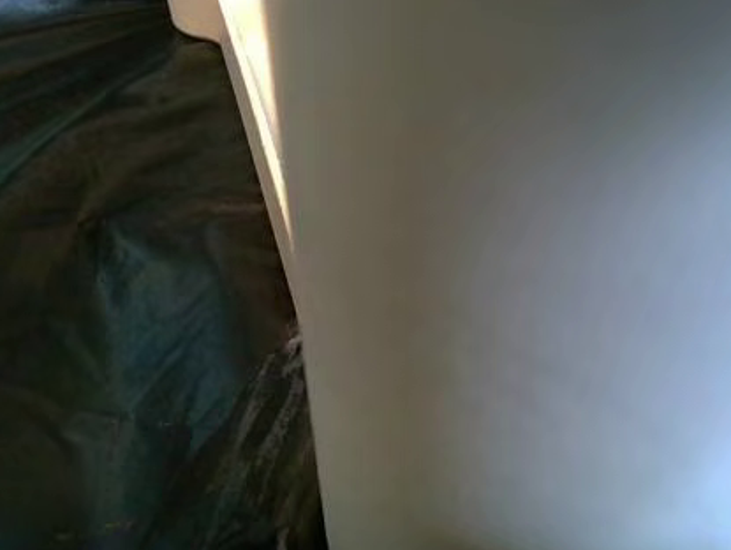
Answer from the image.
How far away from the viewer does the leg at (585, 251) sit in centimeters? Just the number. 3.5
delta depth point (203, 133) vs point (14, 217) in centimeters? Just the number. 4.1
How far is it from point (14, 217) over to point (439, 295) in centimeters? Just the number. 20.8
Depth of point (691, 101) from the viewer in centimeters? Just the number. 3.0
